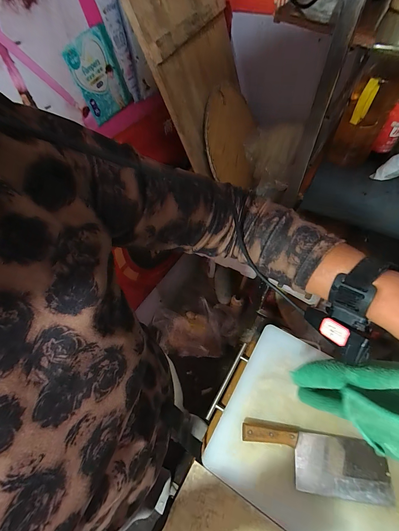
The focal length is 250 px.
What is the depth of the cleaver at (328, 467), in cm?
50.7
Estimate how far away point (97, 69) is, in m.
0.648
